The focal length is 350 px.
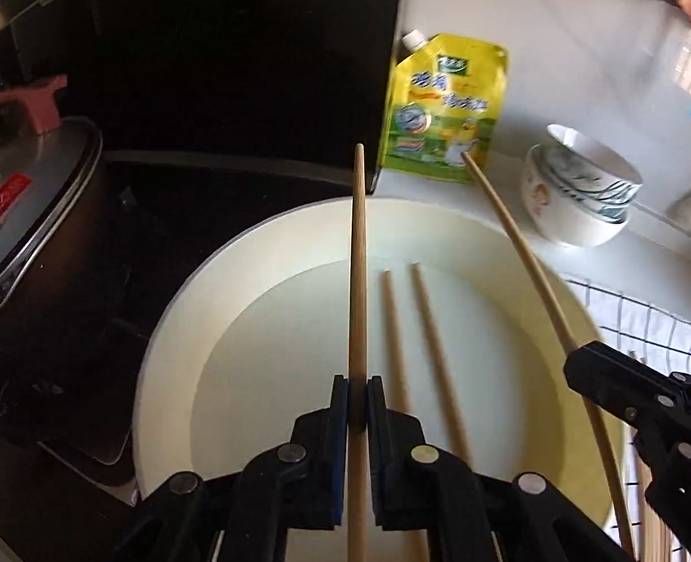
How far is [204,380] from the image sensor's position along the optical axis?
0.213 meters

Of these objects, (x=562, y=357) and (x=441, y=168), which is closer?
(x=562, y=357)

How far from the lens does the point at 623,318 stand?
0.908 feet

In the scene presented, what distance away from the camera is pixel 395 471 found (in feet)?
0.237

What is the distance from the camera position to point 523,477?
0.210 feet

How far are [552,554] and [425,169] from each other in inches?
15.58

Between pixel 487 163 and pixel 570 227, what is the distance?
0.459 feet

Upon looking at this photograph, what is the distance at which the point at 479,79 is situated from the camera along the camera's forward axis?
0.316 metres

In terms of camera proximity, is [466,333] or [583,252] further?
[583,252]

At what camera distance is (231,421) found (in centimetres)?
19.8

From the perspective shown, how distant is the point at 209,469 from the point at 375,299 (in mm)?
166

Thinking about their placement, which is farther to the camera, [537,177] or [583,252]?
[583,252]

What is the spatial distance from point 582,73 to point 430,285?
313 mm

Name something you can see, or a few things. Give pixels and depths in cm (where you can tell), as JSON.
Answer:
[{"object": "glass lid", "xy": [1, 237]}, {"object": "big cream basin", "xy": [171, 350], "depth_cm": 18.1}]

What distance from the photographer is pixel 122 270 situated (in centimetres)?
20.6

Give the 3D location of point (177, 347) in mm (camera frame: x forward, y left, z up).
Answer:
(187, 100, -38)

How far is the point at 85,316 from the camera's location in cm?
17.0

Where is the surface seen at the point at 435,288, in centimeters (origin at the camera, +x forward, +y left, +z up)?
(26.5, -7.1, -0.6)
